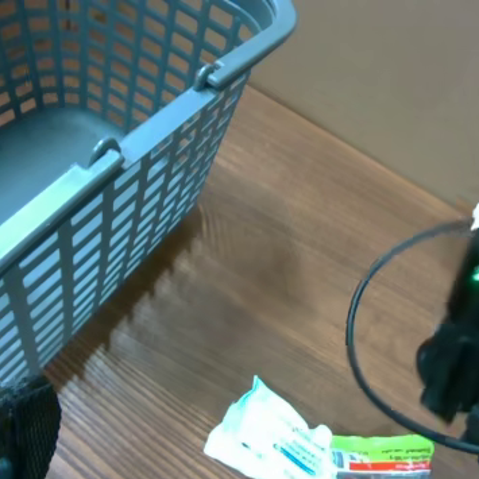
Looking through the wrist camera, the vertical separation between the gripper's forward line and the green packet is 305 millimetres down.
The remaining forward travel before the fingers are even with the green packet is 219 millimetres.
Seen from the wrist camera, the green packet is offset from the fingertips by 89 millimetres right.
